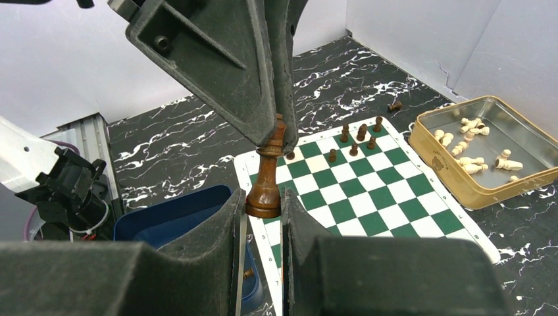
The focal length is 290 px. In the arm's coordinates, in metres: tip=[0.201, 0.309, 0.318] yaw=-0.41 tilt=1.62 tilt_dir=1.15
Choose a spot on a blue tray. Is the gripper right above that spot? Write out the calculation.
Blue tray: pixel (154, 225)
Spot straight below the gripper: (264, 194)
Error right in the picture ~ -0.225 m
Error up in the picture ~ 0.161 m (as if seen from straight overhead; perspective puts the point's pixel below the landing spot)
Picture right, in the arm's axes = (cos(yaw), sin(yaw)) = (cos(-0.41), sin(-0.41)) = (0.917, -0.399)
Picture up, in the arm's axes = (-sin(yaw), cos(yaw)) = (0.399, 0.917)
Move = error right * picture right + error up * picture up = -0.225 * (0.917, -0.399) + 0.161 * (0.399, 0.917) = (-0.142, 0.237) m
Goal = tip + move = (0.201, 0.309) + (-0.142, 0.237) = (0.059, 0.546) m
Distance to move = sqrt((-0.142)**2 + 0.237**2) = 0.276 m
Lined up (within 0.02 m)? 0.276 >= 0.02, so no
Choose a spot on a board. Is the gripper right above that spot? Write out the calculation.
Board: pixel (374, 194)
Spot straight below the gripper: (264, 194)
Error right in the picture ~ 0.152 m
Error up in the picture ~ 0.198 m
Picture right, in the arm's axes = (cos(yaw), sin(yaw)) = (cos(-0.41), sin(-0.41)) = (0.917, -0.399)
Picture up, in the arm's axes = (-sin(yaw), cos(yaw)) = (0.399, 0.917)
Move = error right * picture right + error up * picture up = 0.152 * (0.917, -0.399) + 0.198 * (0.399, 0.917) = (0.218, 0.121) m
Goal = tip + move = (0.201, 0.309) + (0.218, 0.121) = (0.419, 0.430) m
Distance to move = sqrt(0.218**2 + 0.121**2) = 0.249 m
Lined up (within 0.02 m)? 0.249 >= 0.02, so no
